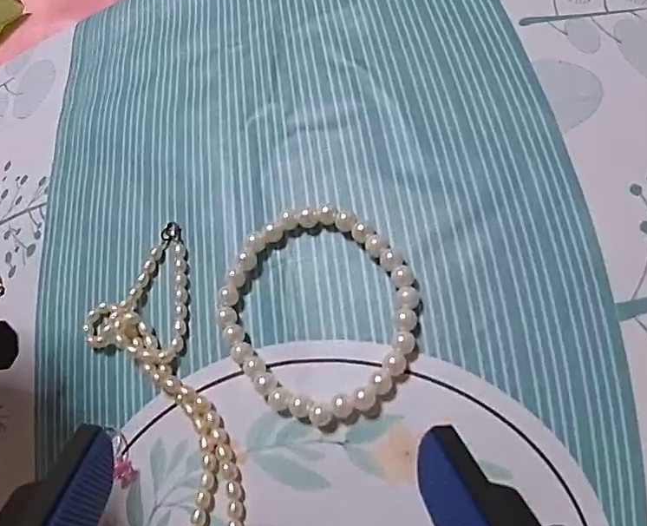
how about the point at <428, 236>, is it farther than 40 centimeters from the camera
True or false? False
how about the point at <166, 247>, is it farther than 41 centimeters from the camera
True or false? False
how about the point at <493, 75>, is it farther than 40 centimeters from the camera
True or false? False
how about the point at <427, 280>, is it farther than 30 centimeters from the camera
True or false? False
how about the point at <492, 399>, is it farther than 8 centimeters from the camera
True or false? True
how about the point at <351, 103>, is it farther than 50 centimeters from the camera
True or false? False
